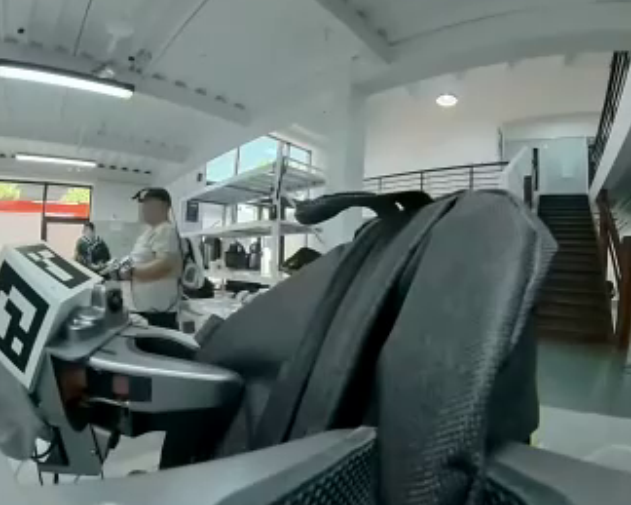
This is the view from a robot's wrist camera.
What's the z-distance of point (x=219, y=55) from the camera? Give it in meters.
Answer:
2.357
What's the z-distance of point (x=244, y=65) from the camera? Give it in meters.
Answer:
2.510
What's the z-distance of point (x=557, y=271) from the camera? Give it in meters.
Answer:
3.405
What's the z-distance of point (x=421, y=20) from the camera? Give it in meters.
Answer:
1.707
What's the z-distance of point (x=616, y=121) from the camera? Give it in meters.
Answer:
2.108
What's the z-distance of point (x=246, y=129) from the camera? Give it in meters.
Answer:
3.515
